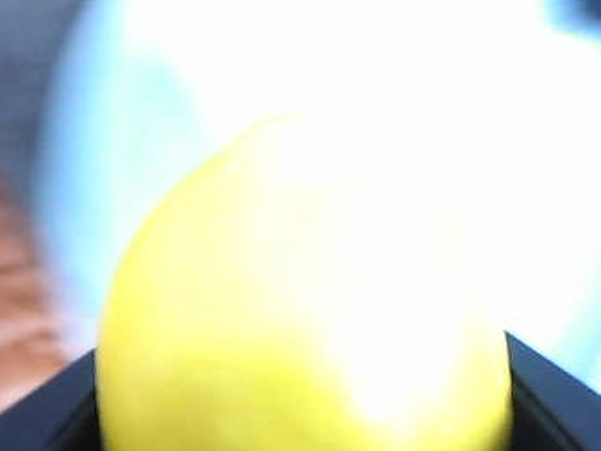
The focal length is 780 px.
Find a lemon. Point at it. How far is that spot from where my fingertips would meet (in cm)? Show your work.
Where the fingertips would meet: at (308, 339), depth ≈ 13.3 cm
Lemon: at (305, 374), depth ≈ 8.1 cm
Forward = object depth - fingertip depth = 8.1 - 13.3 = -5.2 cm
Right of the fingertips ≈ 0.0 cm
Down from the fingertips ≈ -0.7 cm
Total distance = √(forward² + right² + down²) = √((-5.2)² + 0.0² + (-0.7)²) = 5.2 cm
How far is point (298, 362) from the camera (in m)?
0.08
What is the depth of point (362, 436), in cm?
8.0
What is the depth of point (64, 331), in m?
0.23
